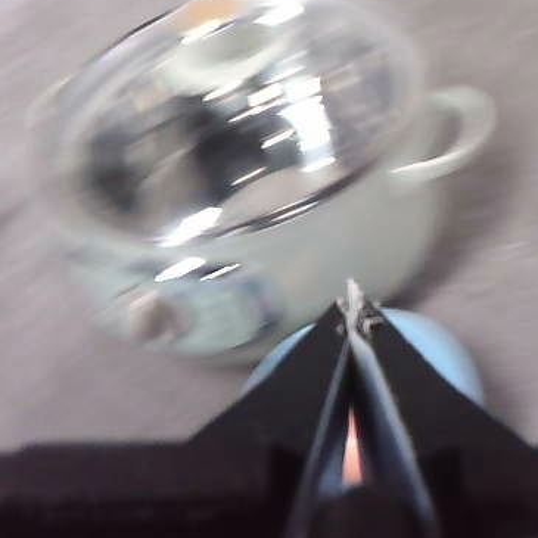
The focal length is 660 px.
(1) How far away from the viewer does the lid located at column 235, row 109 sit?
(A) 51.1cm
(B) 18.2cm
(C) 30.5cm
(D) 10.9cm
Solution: A
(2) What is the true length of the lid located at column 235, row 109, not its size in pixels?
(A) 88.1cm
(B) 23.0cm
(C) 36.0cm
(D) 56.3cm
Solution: B
